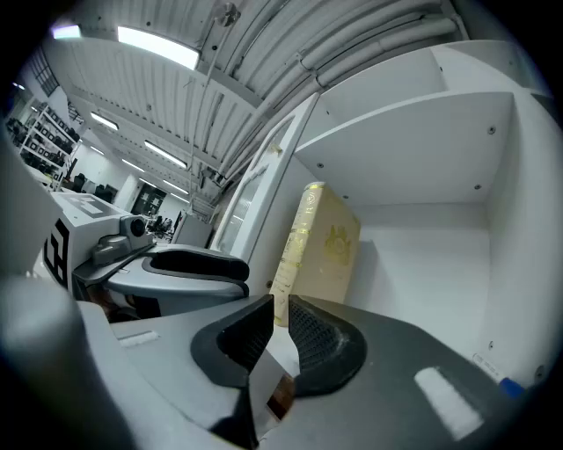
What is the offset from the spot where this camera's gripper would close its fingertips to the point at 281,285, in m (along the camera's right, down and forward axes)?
(0.007, 0.030, 0.074)

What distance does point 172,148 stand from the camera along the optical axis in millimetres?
2177

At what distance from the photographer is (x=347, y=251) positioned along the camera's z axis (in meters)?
0.24

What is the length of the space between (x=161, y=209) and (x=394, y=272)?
584.1 centimetres

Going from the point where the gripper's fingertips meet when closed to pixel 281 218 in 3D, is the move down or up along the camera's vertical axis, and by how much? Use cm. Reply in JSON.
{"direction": "up", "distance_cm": 7.0}

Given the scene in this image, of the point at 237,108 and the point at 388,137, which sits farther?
the point at 237,108

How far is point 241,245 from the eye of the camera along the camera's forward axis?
22.7 cm

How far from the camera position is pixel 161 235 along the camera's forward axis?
3.79 metres

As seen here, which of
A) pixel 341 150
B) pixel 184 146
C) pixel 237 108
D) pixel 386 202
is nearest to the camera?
pixel 341 150

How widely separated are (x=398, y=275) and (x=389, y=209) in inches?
6.38

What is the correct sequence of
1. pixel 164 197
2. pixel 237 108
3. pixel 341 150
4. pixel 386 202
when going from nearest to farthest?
pixel 341 150, pixel 386 202, pixel 237 108, pixel 164 197

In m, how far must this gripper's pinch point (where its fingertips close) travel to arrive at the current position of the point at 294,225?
0.12

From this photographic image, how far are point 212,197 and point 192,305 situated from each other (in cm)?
455.6

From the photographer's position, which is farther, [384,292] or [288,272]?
[384,292]

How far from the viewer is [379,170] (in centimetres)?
21.4

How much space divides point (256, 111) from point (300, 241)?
56.73 inches

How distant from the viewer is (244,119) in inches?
60.31

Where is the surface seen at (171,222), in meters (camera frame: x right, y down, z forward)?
(-3.951, -0.165, 4.023)

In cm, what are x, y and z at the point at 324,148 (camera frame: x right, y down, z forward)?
(8.3, -15.3, 22.7)

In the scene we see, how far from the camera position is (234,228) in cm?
34.4

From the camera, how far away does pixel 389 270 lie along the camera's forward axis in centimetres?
23.8

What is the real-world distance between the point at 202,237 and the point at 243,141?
1.70 metres

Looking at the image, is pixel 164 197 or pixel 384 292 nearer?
pixel 384 292

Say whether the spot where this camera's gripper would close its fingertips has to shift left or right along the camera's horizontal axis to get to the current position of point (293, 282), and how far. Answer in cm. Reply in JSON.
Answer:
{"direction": "right", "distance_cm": 2.3}

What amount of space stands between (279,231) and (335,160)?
18.5 centimetres

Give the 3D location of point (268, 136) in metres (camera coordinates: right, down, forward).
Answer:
(-0.054, -0.396, 0.512)

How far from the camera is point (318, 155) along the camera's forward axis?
25.0 cm
